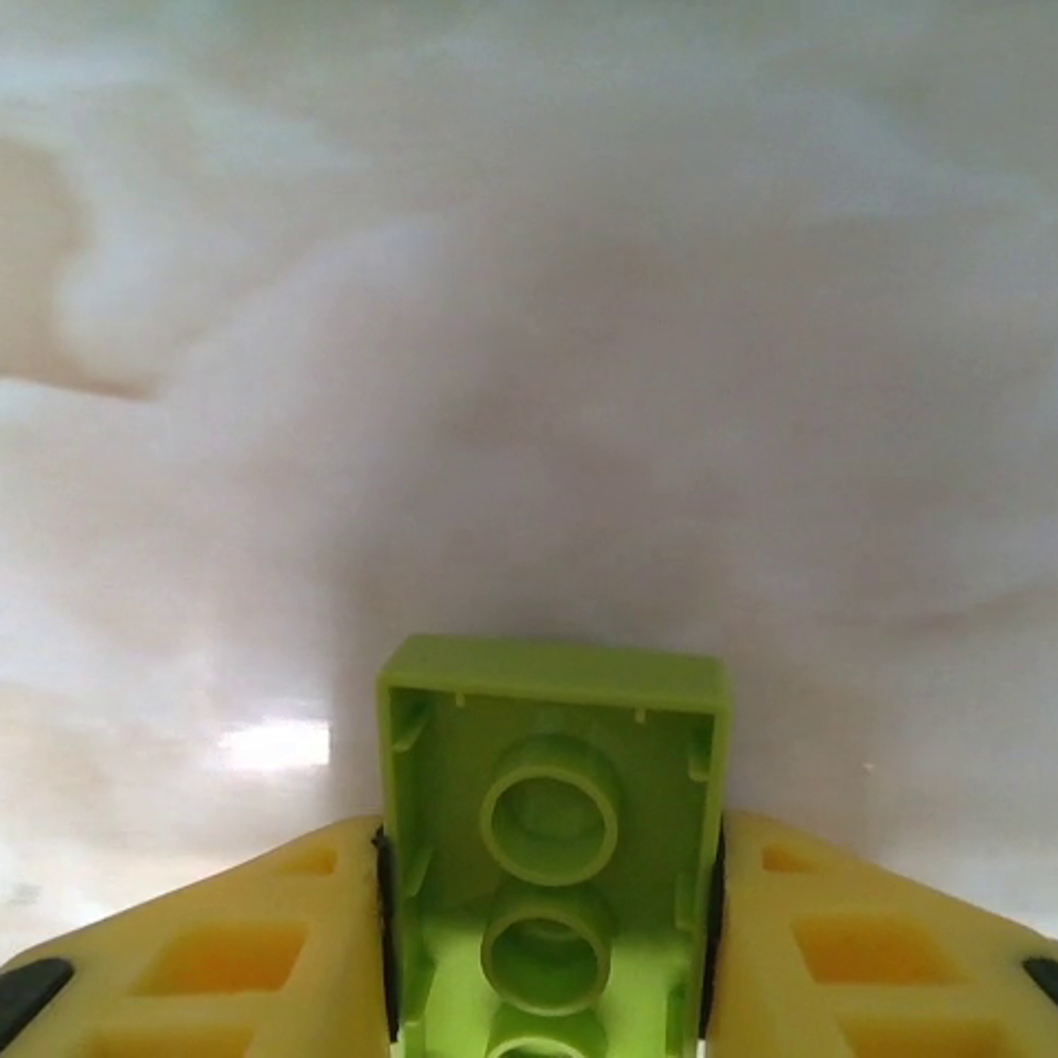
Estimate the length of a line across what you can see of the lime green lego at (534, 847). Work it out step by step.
Physical size ≈ 3.1 cm
Opposite edges: (393, 847), (715, 847)
Size in pixels = 715 - 393 = 322 px
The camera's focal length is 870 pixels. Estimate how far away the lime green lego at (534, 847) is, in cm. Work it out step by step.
Depth = focal length * physical size / size in pixels = 870 * 3.1 / 322 = 8.4 cm
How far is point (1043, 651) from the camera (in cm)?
8.6
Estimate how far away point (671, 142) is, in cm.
7.6
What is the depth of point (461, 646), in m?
0.09
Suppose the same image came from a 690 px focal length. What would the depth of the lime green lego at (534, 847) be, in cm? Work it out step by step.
Depth = focal length * physical size / size in pixels = 690 * 3.1 / 322 = 6.6 cm
